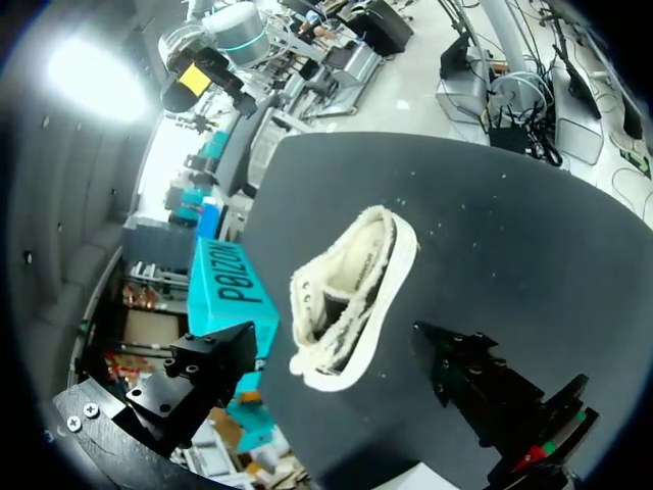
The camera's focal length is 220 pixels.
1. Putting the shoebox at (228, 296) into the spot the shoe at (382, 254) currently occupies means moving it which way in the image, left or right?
Right
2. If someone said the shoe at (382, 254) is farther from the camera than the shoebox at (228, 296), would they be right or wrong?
Wrong
